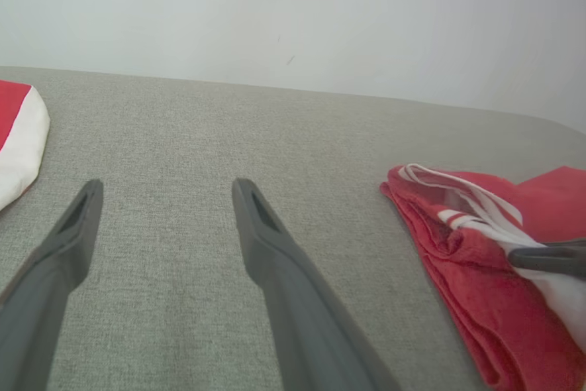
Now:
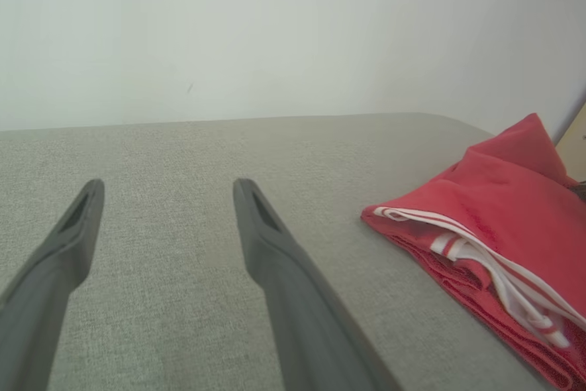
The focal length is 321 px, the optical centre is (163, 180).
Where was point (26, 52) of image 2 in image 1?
[150, 9]
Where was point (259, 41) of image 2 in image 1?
[372, 21]
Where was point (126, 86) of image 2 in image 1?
[232, 51]
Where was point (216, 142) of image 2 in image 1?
[321, 106]
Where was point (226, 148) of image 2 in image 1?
[331, 112]
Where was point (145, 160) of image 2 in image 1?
[257, 110]
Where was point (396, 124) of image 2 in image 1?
[508, 120]
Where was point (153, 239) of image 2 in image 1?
[269, 166]
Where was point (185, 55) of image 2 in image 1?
[295, 27]
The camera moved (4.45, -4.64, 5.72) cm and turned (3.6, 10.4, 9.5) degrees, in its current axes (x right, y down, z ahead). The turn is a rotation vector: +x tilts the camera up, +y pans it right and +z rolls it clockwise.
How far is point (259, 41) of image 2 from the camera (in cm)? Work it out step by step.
In image 1: (372, 21)
Lens distortion: too large to triangulate
Estimated depth ≈ 57.2 cm
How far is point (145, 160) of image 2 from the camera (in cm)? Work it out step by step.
In image 1: (257, 110)
Lens distortion: small
Corrected for the turn = (257, 110) rotated by (-3.6, -10.4, -9.5) degrees = (185, 124)
Disparity in x = 185 - 145 = 40 px
Pixels from centre = 185 - 163 = 22 px
Depth = (focal length * move right - pixels from centre * move ahead) / disparity = (321 * 4.45 - 22 * 5.72) / 40 = (1428.45 - 125.84) / 40 = 1302.61 / 40 = 32.6 cm
